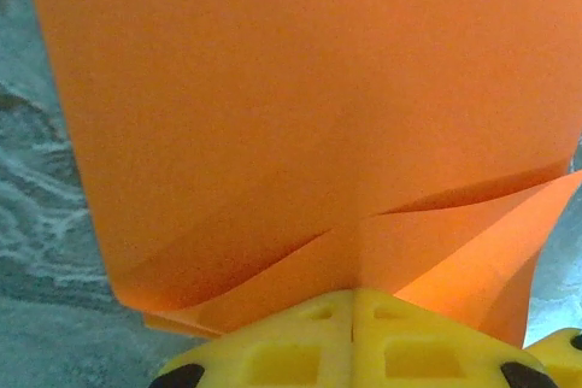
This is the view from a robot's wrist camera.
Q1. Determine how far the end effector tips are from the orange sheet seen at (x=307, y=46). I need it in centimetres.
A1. I'd put it at 5.9 centimetres.

